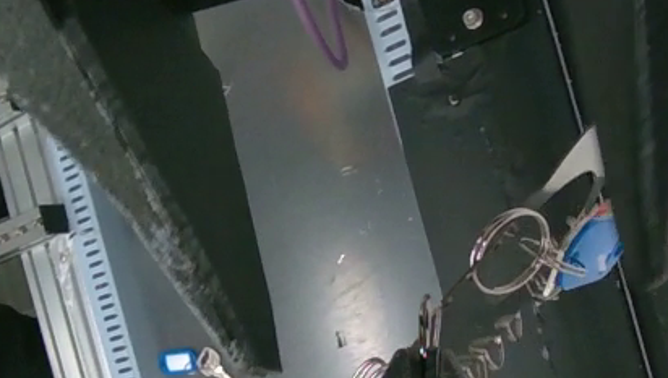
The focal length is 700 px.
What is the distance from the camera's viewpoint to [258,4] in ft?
1.96

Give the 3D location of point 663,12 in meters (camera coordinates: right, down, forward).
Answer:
(0.046, -0.025, 0.096)

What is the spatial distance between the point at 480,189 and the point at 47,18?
415mm

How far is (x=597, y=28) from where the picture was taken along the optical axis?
10.7 cm

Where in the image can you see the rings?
(511, 252)

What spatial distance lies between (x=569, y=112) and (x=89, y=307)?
0.51m

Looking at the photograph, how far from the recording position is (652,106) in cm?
10.1

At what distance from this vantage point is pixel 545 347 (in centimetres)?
46.5

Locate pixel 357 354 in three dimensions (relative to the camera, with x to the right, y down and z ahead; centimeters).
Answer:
(1.9, 13.2, 55.1)

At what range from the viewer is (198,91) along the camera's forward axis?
5.49 inches

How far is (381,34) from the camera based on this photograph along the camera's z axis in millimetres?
536

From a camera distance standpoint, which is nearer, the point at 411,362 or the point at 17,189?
the point at 411,362

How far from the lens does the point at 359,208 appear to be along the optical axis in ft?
1.79

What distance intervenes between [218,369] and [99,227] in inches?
7.44

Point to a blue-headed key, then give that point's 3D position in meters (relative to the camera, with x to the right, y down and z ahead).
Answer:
[184,359], at (-0.136, 0.157, 0.651)

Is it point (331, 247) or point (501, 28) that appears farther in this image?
point (331, 247)

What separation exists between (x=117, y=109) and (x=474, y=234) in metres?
0.41

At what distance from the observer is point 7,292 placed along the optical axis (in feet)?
3.19
